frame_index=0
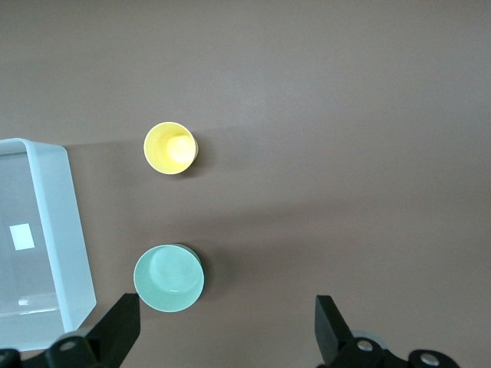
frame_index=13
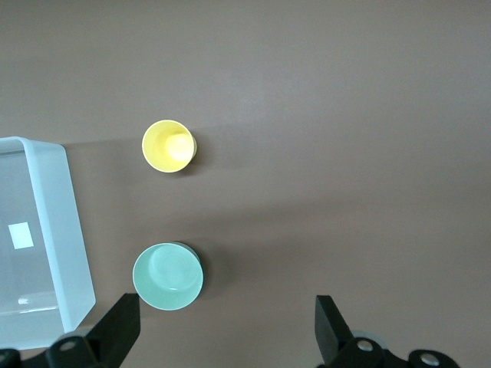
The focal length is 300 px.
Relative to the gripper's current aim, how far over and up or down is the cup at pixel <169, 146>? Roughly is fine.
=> left: 12cm, up: 10cm
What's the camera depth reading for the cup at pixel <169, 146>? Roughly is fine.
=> 51cm
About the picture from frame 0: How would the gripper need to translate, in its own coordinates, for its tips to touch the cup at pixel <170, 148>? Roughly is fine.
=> left: 12cm, up: 10cm, forward: 36cm
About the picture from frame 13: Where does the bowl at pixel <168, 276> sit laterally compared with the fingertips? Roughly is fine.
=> left: 14cm
